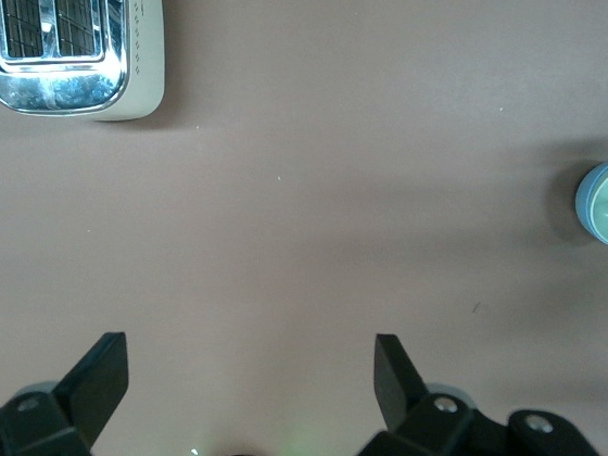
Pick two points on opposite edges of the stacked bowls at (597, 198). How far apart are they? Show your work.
Actual size: about 10.4 cm
Endpoints: (597, 166), (597, 239)
Size in the image = 239 - 166 = 73 px
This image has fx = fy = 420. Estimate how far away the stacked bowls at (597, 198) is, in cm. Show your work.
Depth = focal length * actual size / size in the image = 420 * 10.4 / 73 = 59.8 cm
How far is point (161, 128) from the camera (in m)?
0.61
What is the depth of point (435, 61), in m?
0.60
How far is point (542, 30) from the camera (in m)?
0.60
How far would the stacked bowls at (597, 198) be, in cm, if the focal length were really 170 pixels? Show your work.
Depth = focal length * actual size / size in the image = 170 * 10.4 / 73 = 24.2 cm
